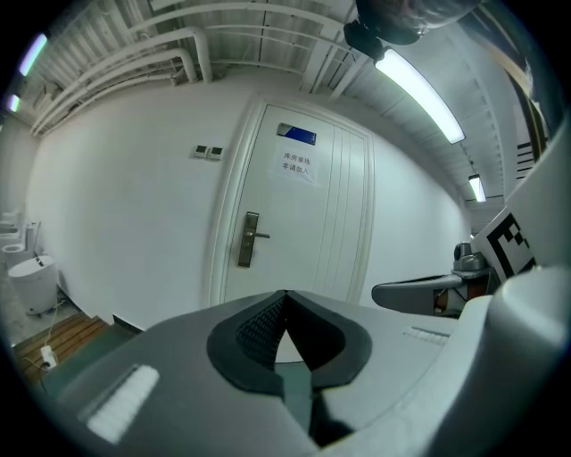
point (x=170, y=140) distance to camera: 67.6 centimetres
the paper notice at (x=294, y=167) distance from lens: 85.3 centimetres
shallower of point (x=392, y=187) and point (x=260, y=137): point (x=260, y=137)
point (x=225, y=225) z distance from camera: 74.1 centimetres
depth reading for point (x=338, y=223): 90.5 centimetres
